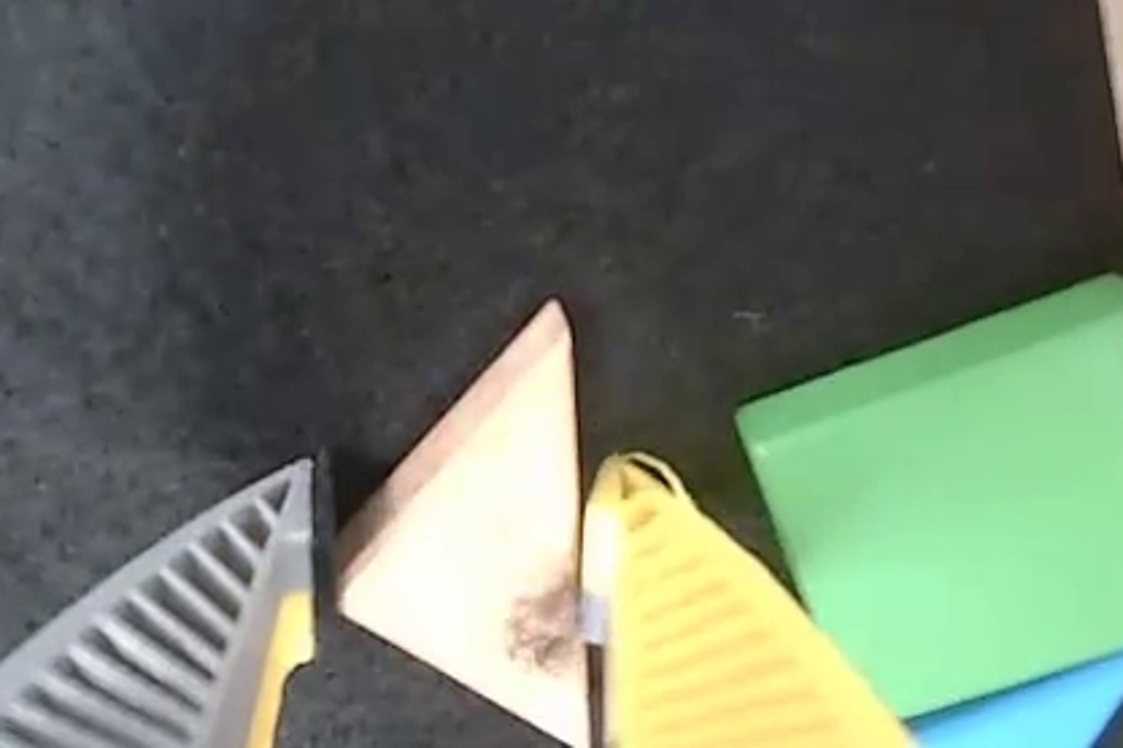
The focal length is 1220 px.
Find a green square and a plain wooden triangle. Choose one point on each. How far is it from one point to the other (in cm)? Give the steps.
Green square: at (981, 506), depth: about 10.7 cm
Plain wooden triangle: at (481, 557), depth: about 11.2 cm
Gap across the image: about 4.3 cm
Depth gap = 11.2 - 10.7 = 0.5 cm
Distance = sqrt(gap across the image^2 + depth gap^2) = sqrt(4.3^2 + 0.5^2) = 4.3 cm
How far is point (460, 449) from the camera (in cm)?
10.8
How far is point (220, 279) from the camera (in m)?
0.104
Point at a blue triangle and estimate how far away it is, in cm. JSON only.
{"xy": [1032, 743], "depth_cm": 11.7}
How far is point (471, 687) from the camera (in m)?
0.118
